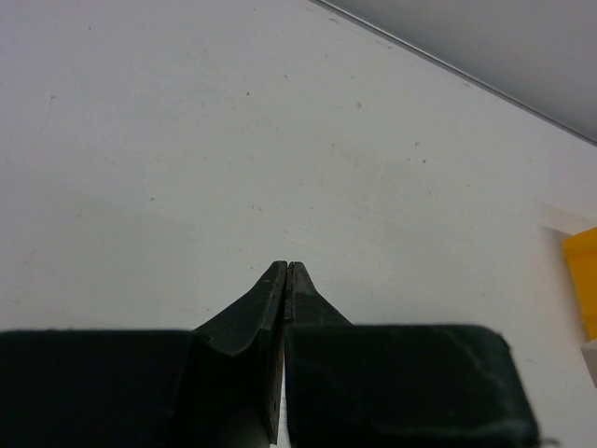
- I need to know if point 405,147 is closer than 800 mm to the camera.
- Yes.
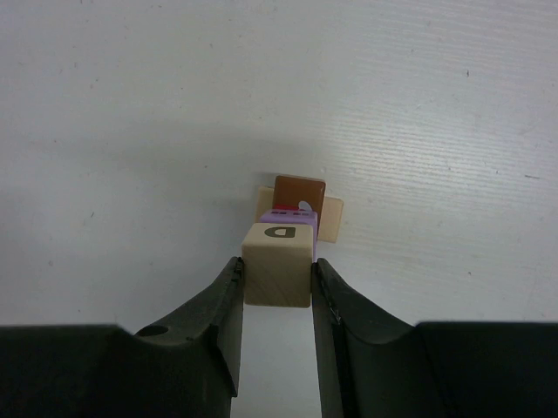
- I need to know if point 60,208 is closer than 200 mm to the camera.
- No.
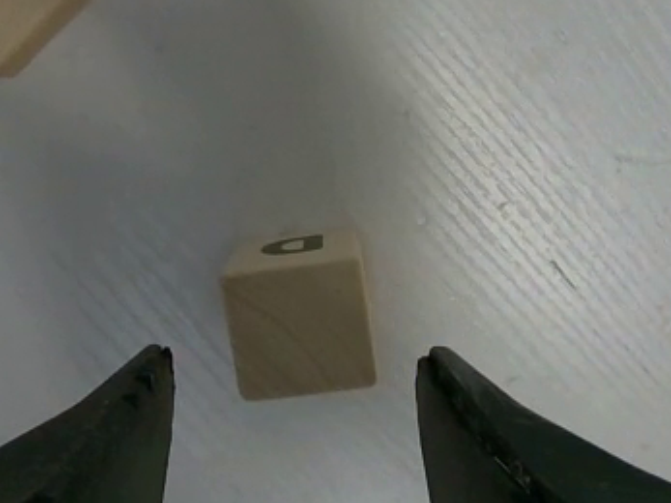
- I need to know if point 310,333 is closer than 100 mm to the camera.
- No.
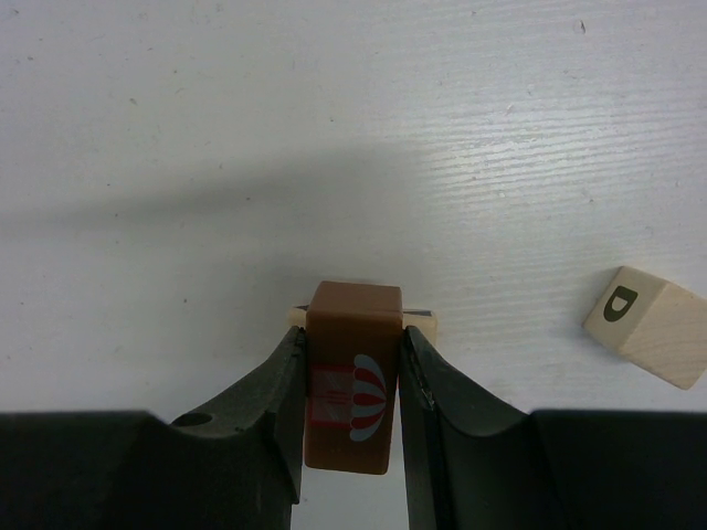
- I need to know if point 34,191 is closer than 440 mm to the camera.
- Yes.
